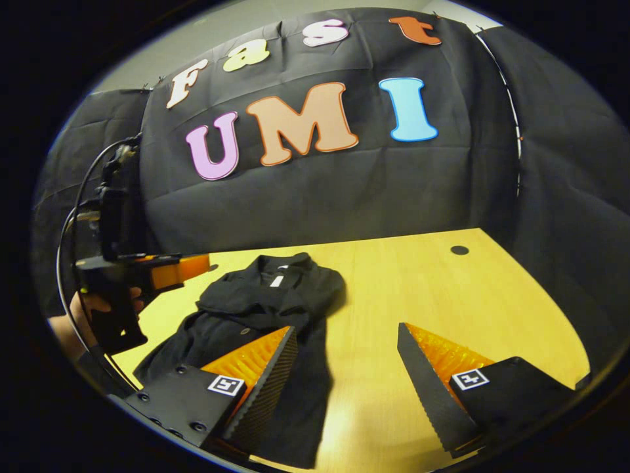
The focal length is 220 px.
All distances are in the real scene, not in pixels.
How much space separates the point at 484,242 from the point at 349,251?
17.37 inches

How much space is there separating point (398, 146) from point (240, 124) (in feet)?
1.811

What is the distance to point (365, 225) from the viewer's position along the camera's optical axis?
0.734 meters

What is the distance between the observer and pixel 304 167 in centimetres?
69.3

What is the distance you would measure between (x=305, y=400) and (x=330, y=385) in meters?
0.043

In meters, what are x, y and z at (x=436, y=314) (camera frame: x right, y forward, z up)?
(0.205, 0.304, -0.147)

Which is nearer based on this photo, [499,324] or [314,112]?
[499,324]

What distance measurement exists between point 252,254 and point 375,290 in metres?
0.506

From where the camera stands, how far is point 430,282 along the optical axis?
1.310 ft

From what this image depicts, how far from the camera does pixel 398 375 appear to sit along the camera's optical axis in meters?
0.212

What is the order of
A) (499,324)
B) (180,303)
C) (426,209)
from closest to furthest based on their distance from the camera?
(499,324), (180,303), (426,209)

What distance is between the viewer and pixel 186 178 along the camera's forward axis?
0.787 m

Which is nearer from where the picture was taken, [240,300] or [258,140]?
[240,300]

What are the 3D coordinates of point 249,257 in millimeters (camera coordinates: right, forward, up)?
(-238, 758, -80)

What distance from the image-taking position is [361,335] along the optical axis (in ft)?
0.998

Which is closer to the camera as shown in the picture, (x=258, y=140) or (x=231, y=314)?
(x=231, y=314)

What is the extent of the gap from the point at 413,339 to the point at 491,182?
0.780 m

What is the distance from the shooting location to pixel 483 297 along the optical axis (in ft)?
1.007

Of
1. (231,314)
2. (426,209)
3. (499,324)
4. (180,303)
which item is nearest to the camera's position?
(499,324)

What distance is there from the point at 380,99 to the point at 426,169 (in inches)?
12.18

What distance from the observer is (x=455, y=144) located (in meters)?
0.533

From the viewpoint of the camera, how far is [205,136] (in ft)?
2.294

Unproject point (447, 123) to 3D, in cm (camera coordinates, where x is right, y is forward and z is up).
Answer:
(40.3, 51.0, 42.7)
